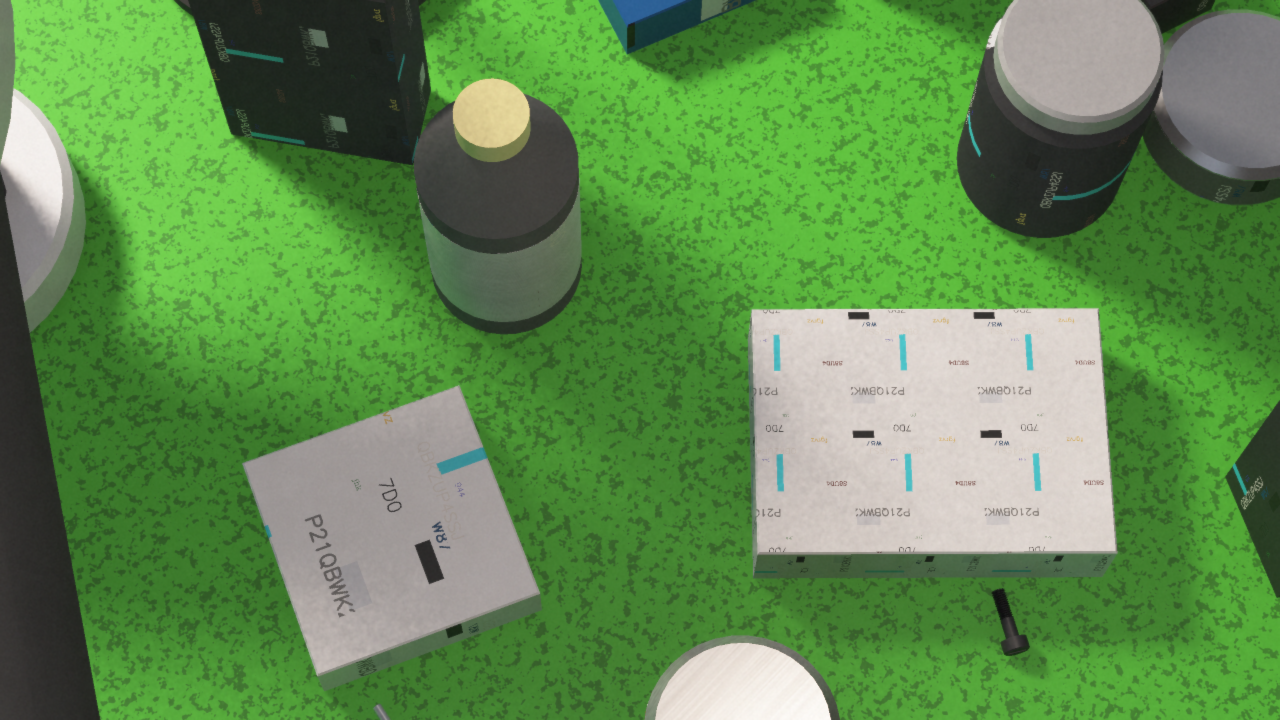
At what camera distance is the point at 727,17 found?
46.45 inches

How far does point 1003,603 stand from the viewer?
107.2cm

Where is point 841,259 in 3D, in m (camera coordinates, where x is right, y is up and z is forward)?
(0.090, 0.045, 1.137)

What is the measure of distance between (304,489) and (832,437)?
22.2cm

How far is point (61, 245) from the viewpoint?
1101 millimetres

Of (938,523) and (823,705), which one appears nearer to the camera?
(823,705)

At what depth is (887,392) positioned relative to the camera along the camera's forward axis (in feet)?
3.526

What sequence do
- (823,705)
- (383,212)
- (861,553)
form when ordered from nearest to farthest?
(823,705)
(861,553)
(383,212)

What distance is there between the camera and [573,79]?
1168 millimetres

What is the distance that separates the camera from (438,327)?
3.685 feet

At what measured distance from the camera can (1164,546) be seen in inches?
42.93

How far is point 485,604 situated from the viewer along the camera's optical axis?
41.35 inches

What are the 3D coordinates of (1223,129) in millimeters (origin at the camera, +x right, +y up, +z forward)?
(257, 102, 1123)

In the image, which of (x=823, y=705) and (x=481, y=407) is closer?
(x=823, y=705)

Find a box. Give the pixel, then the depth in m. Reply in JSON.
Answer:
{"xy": [929, 444], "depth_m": 1.067}

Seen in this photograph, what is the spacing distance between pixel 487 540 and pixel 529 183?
154 mm

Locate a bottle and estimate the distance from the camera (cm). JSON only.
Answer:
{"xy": [500, 208], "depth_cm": 101.7}

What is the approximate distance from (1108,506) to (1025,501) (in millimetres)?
34

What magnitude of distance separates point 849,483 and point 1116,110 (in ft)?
0.616
